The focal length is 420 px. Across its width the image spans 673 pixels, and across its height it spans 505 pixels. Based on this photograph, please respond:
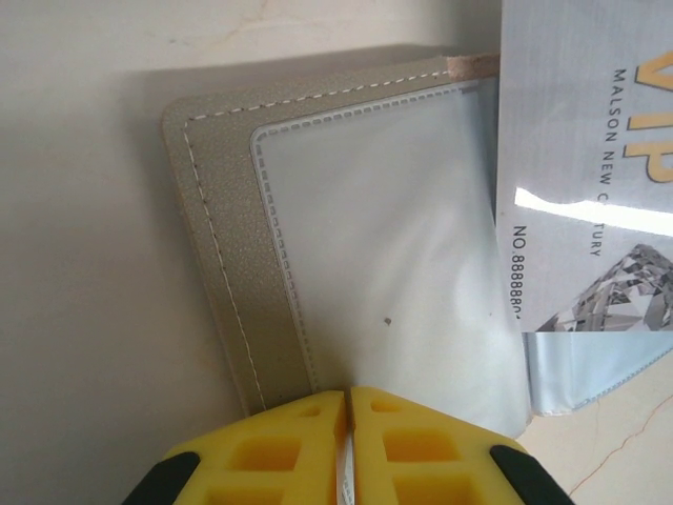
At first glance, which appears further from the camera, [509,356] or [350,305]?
[509,356]

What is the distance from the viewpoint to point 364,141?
0.08 m

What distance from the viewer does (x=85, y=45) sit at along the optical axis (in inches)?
2.44

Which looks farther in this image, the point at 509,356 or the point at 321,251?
the point at 509,356

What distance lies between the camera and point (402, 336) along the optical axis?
9.2 centimetres

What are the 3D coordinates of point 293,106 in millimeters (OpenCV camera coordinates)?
(-8, -26, 73)

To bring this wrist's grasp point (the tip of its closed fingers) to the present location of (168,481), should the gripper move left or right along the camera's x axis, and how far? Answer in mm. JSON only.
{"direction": "left", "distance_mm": 24}

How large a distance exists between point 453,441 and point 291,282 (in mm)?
39

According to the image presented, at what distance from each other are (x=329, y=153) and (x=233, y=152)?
0.058 feet

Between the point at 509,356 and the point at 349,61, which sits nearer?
the point at 349,61

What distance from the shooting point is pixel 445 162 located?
0.09 metres

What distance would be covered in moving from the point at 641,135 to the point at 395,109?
5.3 centimetres

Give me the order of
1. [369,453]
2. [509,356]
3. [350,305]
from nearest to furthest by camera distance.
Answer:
[369,453]
[350,305]
[509,356]

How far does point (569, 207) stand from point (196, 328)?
3.31 inches

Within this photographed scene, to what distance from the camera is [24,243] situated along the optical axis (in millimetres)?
63

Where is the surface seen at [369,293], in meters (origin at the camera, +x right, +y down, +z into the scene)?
(0.007, 0.009, 0.087)

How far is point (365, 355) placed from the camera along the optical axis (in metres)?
0.09

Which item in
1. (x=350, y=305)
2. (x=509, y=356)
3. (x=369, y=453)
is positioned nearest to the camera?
(x=369, y=453)

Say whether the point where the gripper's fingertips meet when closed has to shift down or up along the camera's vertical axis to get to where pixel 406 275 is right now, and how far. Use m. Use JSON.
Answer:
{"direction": "up", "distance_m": 0.030}

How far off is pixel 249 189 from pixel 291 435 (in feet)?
0.14

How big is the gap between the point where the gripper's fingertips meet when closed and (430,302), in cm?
3.1

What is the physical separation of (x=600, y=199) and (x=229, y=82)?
0.08 metres

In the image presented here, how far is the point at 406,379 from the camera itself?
0.10m

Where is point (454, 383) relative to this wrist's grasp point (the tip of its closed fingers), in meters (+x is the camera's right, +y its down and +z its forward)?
(0.028, -0.002, 0.009)

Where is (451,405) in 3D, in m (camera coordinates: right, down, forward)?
(0.029, 0.039, 0.103)

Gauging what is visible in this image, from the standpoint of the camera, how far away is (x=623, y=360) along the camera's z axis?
128mm

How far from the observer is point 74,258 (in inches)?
2.59
